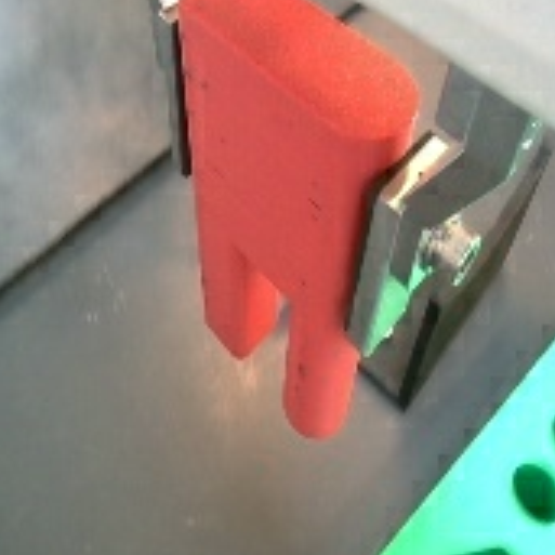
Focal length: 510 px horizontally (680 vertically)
**Point to a small red block, then give the depth in mm.**
(293, 157), 124 mm

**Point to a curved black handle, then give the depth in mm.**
This photo doesn't show any curved black handle.

**Not the pixel distance, the real one: how far is pixel (553, 258) from pixel (102, 462)? (Unit: mm) No need to be exact. Reply in plain English.**
I get 312 mm.

